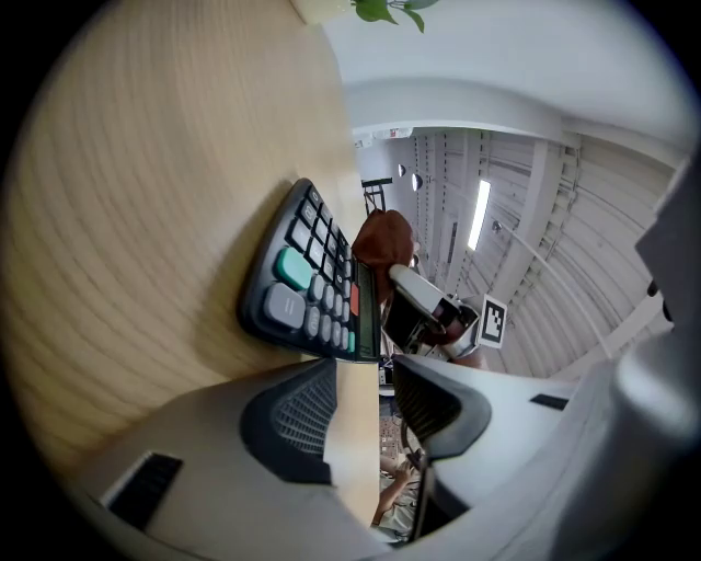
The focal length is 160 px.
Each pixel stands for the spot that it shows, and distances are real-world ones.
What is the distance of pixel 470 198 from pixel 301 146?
416.3cm

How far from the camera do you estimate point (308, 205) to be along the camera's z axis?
0.10 m

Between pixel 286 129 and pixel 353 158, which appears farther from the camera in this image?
pixel 353 158

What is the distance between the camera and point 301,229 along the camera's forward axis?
3.86 inches

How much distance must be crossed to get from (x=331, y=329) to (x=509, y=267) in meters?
3.10

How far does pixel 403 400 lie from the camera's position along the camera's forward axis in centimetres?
8.1

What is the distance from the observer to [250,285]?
0.06 metres

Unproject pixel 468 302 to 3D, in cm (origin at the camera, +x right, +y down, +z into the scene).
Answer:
(14.5, 3.8, 20.3)

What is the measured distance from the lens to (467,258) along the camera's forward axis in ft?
12.71

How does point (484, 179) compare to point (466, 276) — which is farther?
point (466, 276)

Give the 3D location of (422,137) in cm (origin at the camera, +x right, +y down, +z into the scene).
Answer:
(183.7, -430.2, 406.5)

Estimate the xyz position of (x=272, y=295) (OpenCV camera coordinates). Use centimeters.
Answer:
(-4.5, 1.0, 7.5)

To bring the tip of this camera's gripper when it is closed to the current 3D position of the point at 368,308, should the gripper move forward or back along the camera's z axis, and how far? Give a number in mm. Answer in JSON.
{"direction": "forward", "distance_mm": 68}

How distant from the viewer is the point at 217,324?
0.155 ft

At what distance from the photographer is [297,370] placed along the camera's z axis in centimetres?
7.3

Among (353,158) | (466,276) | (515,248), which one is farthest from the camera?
(466,276)

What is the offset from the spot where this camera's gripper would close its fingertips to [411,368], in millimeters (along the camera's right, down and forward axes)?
(17, -5, -34)

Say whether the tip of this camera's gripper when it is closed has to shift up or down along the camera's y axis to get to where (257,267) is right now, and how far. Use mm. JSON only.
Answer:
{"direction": "up", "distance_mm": 57}

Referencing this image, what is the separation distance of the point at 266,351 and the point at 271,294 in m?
0.03

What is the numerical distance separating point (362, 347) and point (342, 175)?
0.33 meters

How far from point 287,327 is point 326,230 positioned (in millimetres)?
79

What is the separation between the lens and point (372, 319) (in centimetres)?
17.8

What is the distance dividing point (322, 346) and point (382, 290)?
121mm

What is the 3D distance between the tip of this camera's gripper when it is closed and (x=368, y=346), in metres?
0.05

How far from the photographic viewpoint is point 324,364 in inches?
3.57

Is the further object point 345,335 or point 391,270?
point 391,270

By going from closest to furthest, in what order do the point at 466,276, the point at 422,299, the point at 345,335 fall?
the point at 345,335 < the point at 422,299 < the point at 466,276
